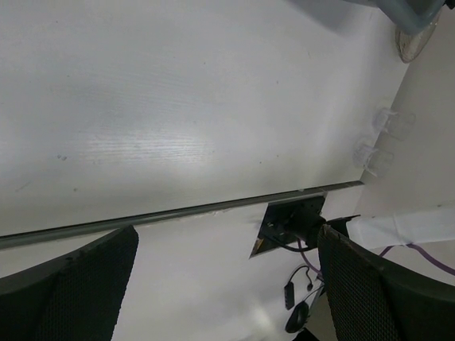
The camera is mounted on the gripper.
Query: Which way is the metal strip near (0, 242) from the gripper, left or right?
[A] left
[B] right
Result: A
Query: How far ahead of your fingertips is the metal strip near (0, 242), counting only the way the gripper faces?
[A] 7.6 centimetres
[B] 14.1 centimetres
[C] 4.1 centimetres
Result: A
